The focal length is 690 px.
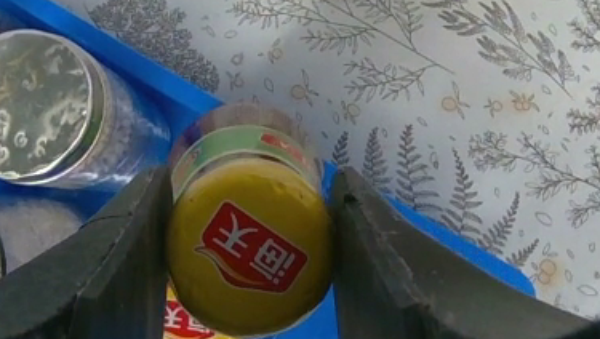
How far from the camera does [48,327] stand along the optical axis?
67 mm

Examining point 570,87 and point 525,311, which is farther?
point 570,87

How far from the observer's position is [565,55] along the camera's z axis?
413mm

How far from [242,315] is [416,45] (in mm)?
311

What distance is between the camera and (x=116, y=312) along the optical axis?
86 mm

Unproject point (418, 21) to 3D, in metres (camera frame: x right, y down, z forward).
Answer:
(0.070, -0.089, 0.413)

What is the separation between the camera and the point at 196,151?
0.15 metres

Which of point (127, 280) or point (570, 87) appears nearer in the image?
point (127, 280)

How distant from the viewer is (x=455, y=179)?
408 millimetres

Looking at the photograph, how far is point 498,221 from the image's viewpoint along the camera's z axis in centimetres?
40.7

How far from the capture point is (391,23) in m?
0.41

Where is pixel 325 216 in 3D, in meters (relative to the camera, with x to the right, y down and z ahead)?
(0.004, 0.008, 0.131)

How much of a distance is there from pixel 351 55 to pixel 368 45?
0.01 m

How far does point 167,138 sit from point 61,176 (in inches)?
4.94

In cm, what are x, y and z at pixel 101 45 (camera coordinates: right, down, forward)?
(-9.7, -6.1, 32.9)

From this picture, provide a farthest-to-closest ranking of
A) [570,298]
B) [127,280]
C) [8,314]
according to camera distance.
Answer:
[570,298] → [127,280] → [8,314]

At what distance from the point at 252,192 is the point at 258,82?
0.944 ft

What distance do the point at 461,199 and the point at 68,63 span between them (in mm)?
243

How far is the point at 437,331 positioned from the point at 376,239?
0.122 ft

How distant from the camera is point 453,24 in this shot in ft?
1.36

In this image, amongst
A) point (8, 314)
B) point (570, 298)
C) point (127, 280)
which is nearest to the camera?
point (8, 314)

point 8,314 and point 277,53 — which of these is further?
point 277,53

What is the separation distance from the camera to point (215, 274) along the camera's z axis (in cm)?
12.8
